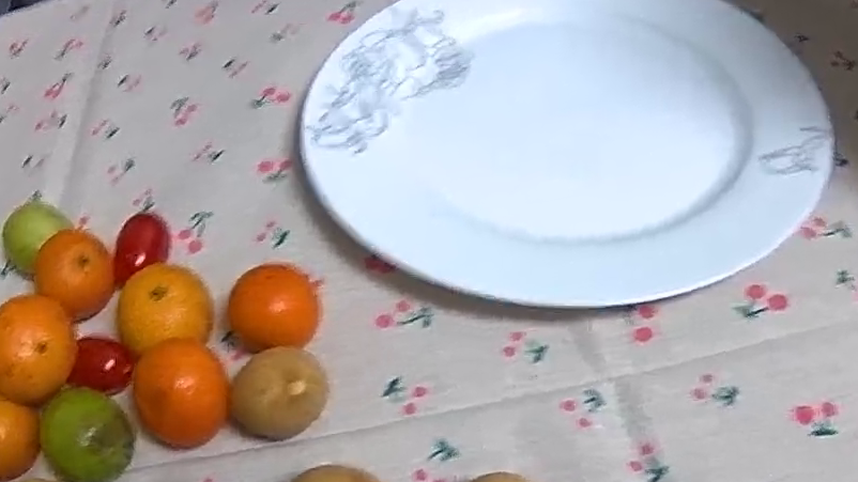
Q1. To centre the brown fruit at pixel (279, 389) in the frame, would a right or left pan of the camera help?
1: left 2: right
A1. 1

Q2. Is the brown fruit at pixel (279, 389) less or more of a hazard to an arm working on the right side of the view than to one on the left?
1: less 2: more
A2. 1

